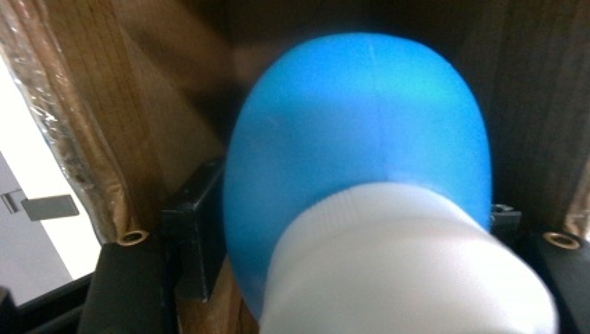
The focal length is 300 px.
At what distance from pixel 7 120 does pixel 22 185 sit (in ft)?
0.189

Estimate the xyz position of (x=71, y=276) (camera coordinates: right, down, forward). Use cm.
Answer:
(-22.1, 10.8, 29.7)

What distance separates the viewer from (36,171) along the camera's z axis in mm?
249

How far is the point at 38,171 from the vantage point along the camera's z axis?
24.9 cm

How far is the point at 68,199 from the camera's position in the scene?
25.9 cm

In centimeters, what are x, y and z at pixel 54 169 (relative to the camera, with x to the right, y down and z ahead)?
(-19.9, 0.1, 24.8)

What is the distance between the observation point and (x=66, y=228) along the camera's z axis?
0.890 feet

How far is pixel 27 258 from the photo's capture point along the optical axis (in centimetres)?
30.1

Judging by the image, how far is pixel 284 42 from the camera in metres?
0.194

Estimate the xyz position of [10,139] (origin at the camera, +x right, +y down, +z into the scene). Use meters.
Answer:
(-0.227, -0.022, 0.239)

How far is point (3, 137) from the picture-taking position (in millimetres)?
238

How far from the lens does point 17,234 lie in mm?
290

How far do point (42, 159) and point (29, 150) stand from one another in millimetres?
11

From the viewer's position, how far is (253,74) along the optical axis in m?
0.202

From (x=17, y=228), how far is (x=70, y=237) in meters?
0.062
